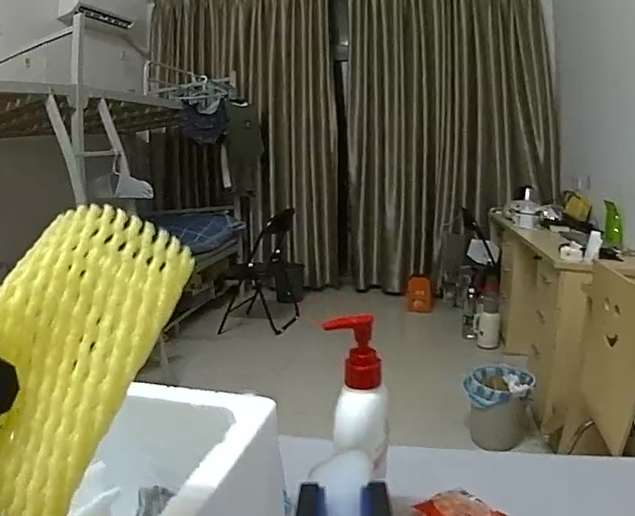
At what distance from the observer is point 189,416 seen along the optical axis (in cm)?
29.7

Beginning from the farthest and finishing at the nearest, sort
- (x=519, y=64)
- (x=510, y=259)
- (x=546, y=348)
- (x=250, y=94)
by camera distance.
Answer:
(x=250, y=94) → (x=519, y=64) → (x=510, y=259) → (x=546, y=348)

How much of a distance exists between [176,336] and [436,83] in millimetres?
2683

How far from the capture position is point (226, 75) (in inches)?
152.02

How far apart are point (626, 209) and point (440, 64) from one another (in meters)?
1.960

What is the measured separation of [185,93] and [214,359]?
1.836 meters

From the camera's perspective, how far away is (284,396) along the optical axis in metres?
2.195

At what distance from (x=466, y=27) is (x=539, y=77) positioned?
68.5 centimetres

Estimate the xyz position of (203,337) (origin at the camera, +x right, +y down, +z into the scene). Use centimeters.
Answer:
(-73.6, 49.3, 299.8)

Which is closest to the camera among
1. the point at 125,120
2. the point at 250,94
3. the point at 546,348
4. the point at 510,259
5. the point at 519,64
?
the point at 546,348

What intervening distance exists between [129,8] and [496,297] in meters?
3.820

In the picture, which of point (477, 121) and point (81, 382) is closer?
point (81, 382)

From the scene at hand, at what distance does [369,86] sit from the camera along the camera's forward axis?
366.0 cm

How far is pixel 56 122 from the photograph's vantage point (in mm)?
1702

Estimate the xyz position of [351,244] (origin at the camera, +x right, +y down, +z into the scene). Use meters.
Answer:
(0.274, -0.112, 3.966)

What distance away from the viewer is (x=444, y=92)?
3554 mm

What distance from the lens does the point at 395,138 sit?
12.109 feet

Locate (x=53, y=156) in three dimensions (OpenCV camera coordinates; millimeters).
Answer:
(-1816, -801, 2962)

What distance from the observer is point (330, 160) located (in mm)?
3839

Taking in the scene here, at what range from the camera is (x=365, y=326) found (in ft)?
1.105

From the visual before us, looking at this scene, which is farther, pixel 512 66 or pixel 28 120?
pixel 512 66

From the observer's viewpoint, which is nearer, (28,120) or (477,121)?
(28,120)

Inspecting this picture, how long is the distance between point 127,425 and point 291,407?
73.54 inches
